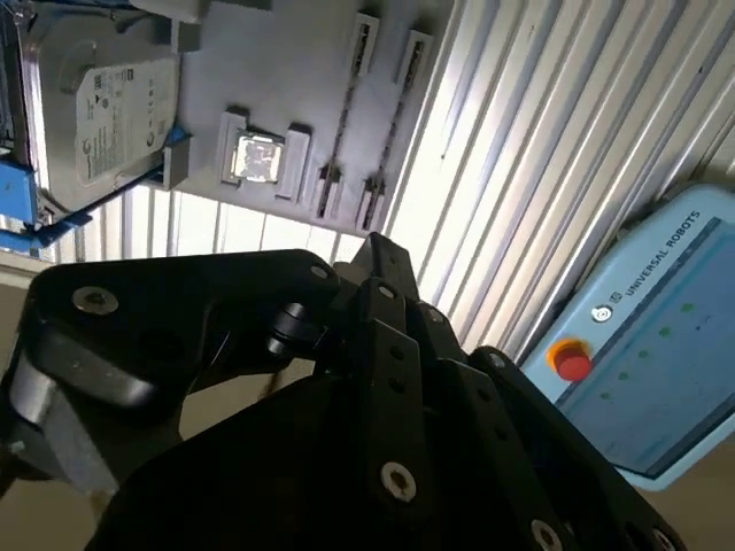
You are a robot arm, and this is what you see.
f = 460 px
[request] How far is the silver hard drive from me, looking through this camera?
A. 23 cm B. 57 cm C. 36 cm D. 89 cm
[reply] A
